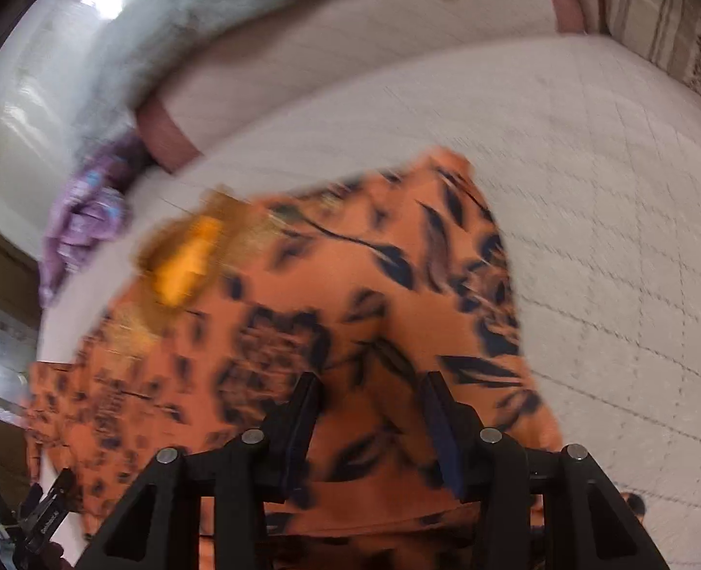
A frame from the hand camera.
> Has the orange black-flowered garment at [343, 308] got more than 6.1 centimetres of space between it and the camera? Answer yes or no.
Yes
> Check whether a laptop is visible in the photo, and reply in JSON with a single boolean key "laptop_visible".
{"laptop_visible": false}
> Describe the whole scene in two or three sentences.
An orange garment with a dark floral print and a yellowish neckline is spread out on a pale quilted surface. Black gripper jaws reach in from the bottom edge, with part of another black device at the lower left. Behind the garment are a crumpled purple cloth, a greyish soft item and some fabric with a reddish-pink border.
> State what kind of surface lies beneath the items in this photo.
They are on a pale, quilted fabric surface.
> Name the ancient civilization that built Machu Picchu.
The Inca civilization built Machu Picchu.
> Of the point at [162, 281] and the point at [365, 539], which is a longer way from the camera?
The point at [162, 281]
